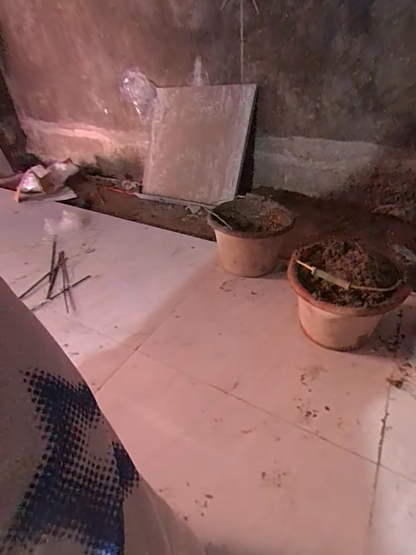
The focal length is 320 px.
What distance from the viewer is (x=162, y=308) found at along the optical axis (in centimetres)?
98.8

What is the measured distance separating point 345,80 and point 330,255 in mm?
777

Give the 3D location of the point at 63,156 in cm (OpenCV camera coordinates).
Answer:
(-111.8, -93.9, 249.8)

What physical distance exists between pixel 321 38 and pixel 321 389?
3.570ft

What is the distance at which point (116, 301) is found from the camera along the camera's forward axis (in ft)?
3.453

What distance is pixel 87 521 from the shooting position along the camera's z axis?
0.360 ft

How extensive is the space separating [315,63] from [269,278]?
78.7 centimetres

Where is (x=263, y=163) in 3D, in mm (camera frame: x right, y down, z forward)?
(274, -564, 1592)

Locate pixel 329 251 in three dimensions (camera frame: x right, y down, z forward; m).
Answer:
(0.300, -0.064, 0.795)

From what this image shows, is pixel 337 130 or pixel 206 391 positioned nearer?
pixel 206 391

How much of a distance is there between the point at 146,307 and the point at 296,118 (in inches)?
40.11

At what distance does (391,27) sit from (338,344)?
94.5cm

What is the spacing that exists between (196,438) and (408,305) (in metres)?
0.695

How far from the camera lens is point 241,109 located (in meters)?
1.387

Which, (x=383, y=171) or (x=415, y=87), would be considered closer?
(x=415, y=87)

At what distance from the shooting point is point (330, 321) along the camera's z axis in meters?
0.725

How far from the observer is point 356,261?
738 millimetres

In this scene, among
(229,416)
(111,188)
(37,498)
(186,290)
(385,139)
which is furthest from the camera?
(111,188)

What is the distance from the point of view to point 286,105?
1.325 m

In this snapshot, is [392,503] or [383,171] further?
[383,171]

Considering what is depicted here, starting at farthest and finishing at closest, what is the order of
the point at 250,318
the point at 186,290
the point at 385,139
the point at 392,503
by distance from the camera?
1. the point at 385,139
2. the point at 186,290
3. the point at 250,318
4. the point at 392,503

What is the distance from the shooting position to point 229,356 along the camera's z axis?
82.3 cm

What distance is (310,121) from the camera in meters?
1.361
